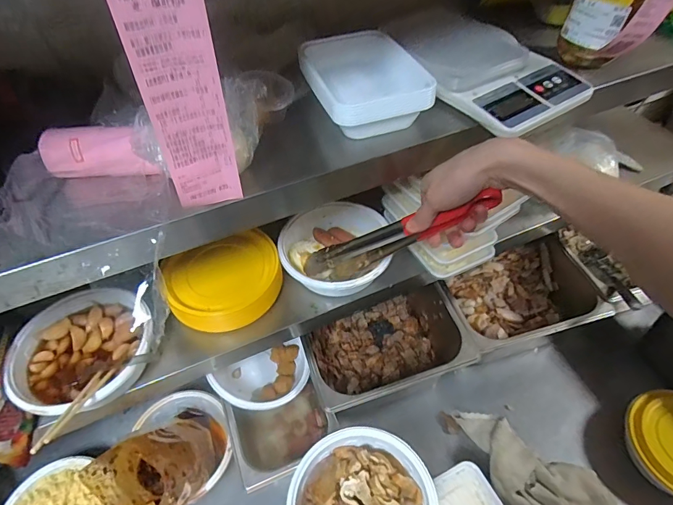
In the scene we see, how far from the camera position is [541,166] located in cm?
35.1

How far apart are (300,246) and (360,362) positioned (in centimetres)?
27.9

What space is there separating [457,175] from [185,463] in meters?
0.534

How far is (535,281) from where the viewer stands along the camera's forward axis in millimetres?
837

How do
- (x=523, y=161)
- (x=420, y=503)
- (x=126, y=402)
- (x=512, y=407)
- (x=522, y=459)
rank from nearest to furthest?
(x=523, y=161) → (x=420, y=503) → (x=126, y=402) → (x=522, y=459) → (x=512, y=407)

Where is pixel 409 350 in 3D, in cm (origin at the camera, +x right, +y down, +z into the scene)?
(13.9, 18.9, 79.1)

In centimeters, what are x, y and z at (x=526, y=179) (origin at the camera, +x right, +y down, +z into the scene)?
(16.8, -6.4, 36.4)

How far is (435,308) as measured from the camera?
29.06 inches

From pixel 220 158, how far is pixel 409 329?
1.926 ft

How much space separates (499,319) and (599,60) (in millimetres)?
467

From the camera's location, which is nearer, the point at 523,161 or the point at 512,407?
the point at 523,161

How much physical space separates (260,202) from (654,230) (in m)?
0.574

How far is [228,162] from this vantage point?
360 millimetres

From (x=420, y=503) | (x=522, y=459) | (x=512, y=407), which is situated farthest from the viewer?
(x=512, y=407)

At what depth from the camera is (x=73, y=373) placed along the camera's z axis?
0.528m

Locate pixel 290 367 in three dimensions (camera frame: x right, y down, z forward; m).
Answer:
(-0.081, 0.202, 0.721)

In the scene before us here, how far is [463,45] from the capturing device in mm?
486

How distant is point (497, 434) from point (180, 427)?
1.705 feet

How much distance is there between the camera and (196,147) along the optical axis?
13.31 inches

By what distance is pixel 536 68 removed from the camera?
18.90 inches

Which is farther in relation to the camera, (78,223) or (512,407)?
(512,407)

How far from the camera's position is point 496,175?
377 millimetres
